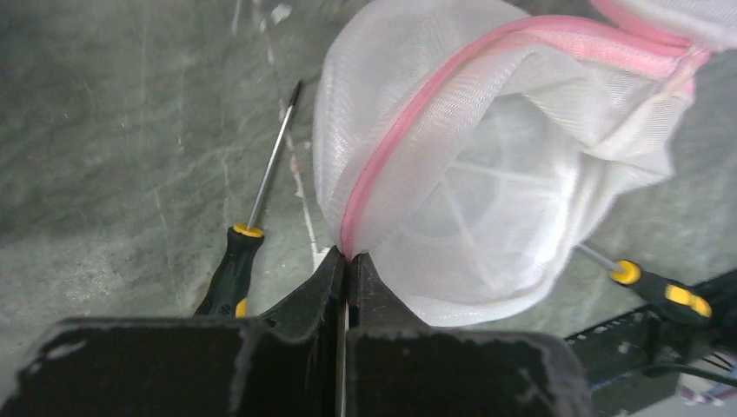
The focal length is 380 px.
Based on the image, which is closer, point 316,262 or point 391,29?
point 391,29

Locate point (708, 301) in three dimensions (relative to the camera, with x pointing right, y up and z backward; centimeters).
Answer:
(30.7, -8.2, -33.4)

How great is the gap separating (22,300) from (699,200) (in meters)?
0.448

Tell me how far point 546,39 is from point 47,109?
0.205 meters

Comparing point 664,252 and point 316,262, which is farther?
point 664,252

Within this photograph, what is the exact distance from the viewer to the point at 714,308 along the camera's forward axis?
1.102 feet

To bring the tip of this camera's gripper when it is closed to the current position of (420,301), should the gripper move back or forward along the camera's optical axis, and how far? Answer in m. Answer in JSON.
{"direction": "forward", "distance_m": 0.022}

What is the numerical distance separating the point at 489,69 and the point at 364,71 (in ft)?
0.163

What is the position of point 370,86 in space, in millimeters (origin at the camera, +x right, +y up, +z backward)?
(1, 51, -154)

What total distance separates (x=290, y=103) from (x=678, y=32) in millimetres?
165

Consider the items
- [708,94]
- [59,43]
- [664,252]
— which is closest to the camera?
[59,43]

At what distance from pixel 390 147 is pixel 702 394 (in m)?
0.473

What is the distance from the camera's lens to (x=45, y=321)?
0.582ft

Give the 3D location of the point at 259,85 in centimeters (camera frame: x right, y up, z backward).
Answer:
(-5.0, 5.8, -17.4)

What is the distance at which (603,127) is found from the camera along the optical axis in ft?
0.546

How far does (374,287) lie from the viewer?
9.9 centimetres

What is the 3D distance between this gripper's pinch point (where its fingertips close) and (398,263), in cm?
3.6

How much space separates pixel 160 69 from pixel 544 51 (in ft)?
0.525

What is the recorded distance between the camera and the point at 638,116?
0.528 feet

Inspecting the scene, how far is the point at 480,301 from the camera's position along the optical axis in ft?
0.605

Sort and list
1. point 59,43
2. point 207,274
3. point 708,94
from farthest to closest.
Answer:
point 708,94
point 207,274
point 59,43

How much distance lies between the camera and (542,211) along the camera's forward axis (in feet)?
0.668

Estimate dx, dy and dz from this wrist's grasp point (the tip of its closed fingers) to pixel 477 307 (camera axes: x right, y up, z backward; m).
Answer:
(0.059, -0.030, -0.032)

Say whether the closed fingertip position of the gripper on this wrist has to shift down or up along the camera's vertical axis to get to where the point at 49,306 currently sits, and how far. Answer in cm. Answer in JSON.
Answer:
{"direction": "down", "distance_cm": 2.8}

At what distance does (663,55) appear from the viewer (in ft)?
0.501

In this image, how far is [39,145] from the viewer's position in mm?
155

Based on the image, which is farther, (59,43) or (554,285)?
(554,285)
